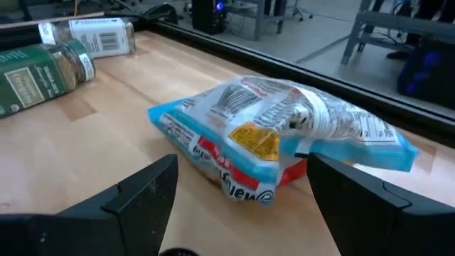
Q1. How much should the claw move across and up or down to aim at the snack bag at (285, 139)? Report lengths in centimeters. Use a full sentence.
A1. The in-plane displacement between the gripper axis and the snack bag at (285, 139) amounts to 1.9 cm to the right and 1.1 cm up.

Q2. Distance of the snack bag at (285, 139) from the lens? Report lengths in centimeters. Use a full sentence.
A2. The camera is separated from the snack bag at (285, 139) by 11.5 cm.

